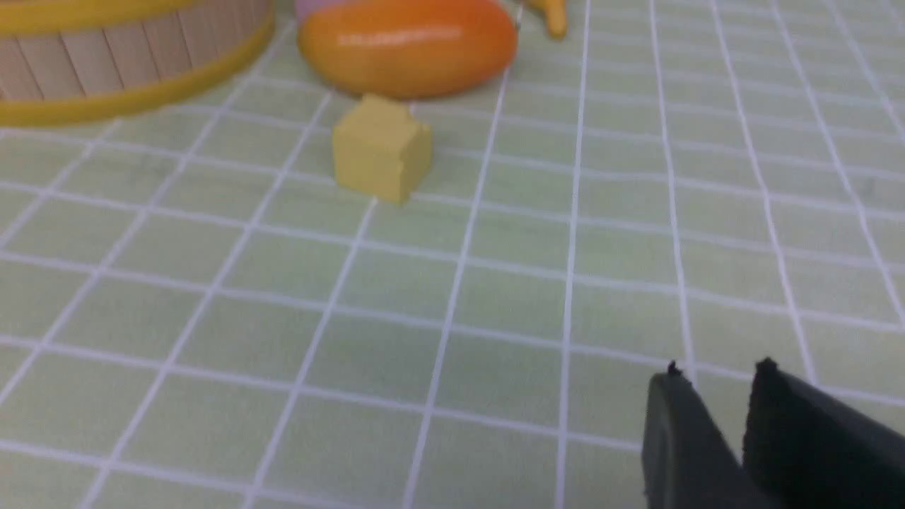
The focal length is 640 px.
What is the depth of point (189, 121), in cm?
34.2
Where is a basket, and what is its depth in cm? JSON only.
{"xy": [104, 59], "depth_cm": 31.7}
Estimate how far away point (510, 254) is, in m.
0.288
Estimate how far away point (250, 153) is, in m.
0.327
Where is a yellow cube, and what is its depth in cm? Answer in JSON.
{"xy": [382, 140], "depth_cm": 28.7}
